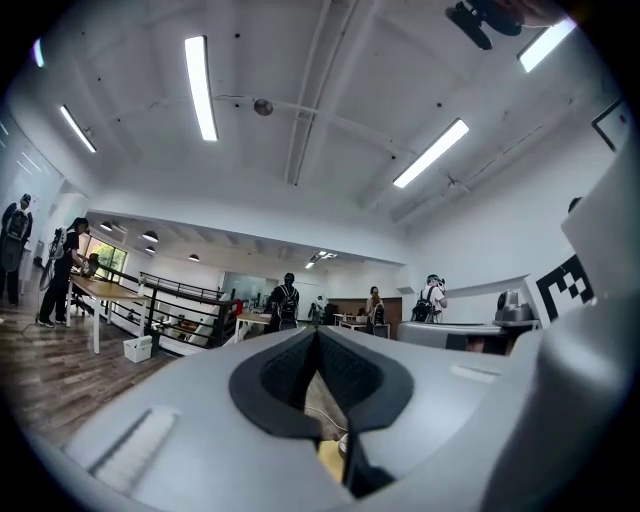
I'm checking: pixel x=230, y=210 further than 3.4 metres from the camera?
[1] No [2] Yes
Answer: 1
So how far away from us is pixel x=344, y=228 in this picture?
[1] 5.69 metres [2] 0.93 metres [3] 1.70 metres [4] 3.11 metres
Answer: 4
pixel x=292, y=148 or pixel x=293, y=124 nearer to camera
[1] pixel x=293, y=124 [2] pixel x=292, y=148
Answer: 1
